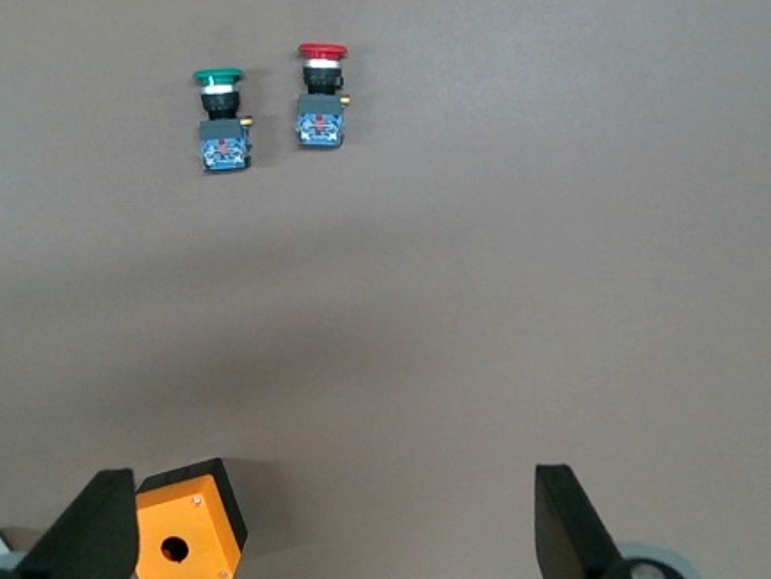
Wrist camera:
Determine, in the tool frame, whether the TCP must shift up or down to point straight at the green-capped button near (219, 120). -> Shift up.
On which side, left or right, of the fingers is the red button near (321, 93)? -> Easy: left.
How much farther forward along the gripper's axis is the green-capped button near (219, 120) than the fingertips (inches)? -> Roughly 14.9 inches.
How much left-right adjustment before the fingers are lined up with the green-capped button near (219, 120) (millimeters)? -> Approximately 110 millimeters to the left.
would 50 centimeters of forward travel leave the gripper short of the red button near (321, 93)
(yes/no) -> no
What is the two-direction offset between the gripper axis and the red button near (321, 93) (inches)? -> You'd move 1.3 inches to the left and 4.7 inches up.
